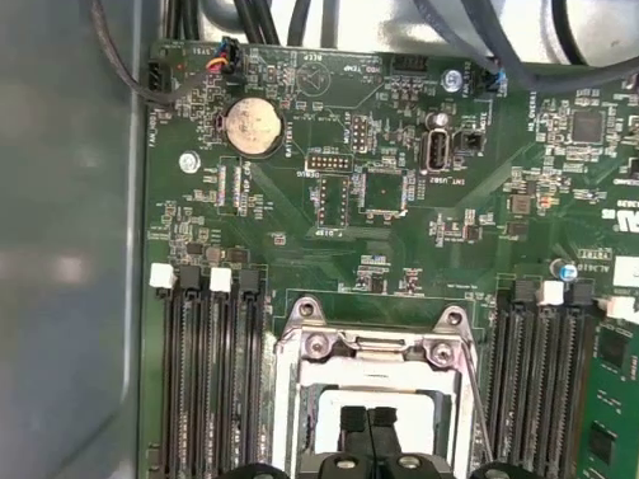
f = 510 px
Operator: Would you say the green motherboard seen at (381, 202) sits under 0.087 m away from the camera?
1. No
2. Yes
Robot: 1
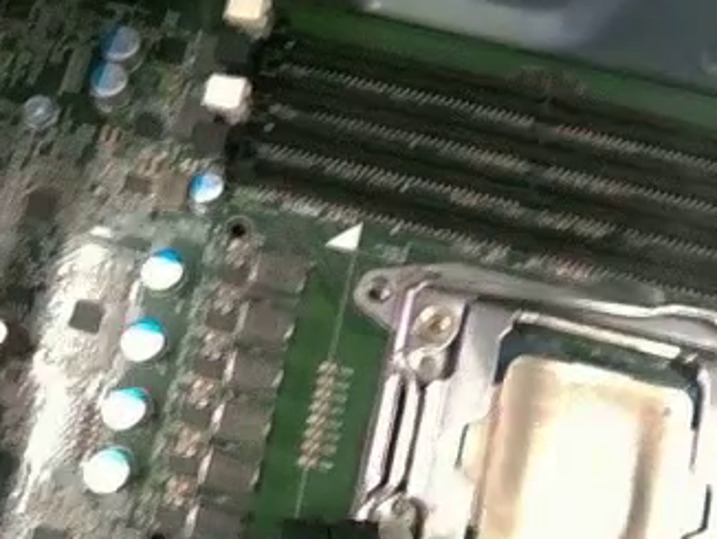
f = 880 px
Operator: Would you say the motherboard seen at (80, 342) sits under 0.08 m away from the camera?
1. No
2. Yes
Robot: 1
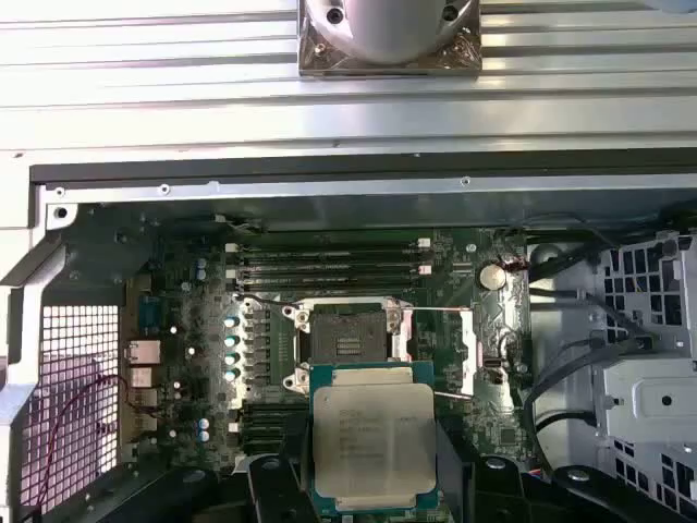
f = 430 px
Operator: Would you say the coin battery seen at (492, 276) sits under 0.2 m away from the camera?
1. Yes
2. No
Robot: 2
